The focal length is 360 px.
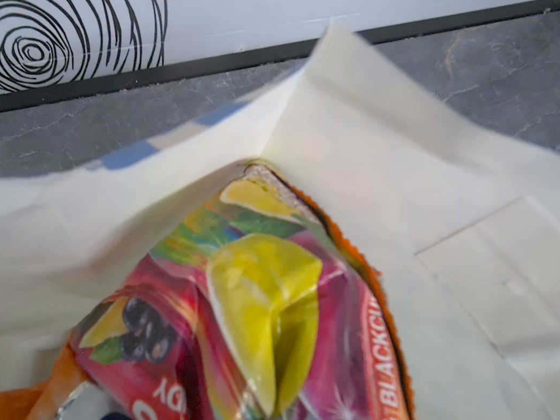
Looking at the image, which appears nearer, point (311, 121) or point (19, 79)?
point (311, 121)

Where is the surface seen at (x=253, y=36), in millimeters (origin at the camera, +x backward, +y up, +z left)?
(-479, 198, 39)

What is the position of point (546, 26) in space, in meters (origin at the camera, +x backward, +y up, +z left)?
(-0.610, 0.222, -0.340)

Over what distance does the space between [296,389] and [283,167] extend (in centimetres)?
6.7

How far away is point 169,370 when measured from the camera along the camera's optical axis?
0.072m

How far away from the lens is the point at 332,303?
8.9 centimetres

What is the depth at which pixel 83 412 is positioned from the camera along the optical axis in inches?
3.05

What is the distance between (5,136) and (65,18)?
0.130 metres

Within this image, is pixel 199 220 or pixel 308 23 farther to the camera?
pixel 308 23

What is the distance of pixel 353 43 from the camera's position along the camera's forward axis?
0.094 metres

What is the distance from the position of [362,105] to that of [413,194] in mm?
32

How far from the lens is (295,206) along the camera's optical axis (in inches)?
4.19

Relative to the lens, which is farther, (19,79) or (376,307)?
(19,79)

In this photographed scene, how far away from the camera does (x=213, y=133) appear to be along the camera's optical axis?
0.098 m

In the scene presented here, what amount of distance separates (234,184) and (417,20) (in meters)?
0.555

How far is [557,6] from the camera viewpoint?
66.0 centimetres

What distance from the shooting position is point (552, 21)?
61.7 centimetres

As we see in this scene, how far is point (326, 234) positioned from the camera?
10.5 cm

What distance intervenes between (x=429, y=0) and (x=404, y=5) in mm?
36

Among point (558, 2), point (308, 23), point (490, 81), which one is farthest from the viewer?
point (558, 2)

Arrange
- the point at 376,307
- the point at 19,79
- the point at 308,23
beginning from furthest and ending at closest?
1. the point at 308,23
2. the point at 19,79
3. the point at 376,307

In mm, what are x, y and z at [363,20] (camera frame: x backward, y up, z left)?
(-535, 225, -98)

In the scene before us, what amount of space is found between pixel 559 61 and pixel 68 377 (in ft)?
2.234
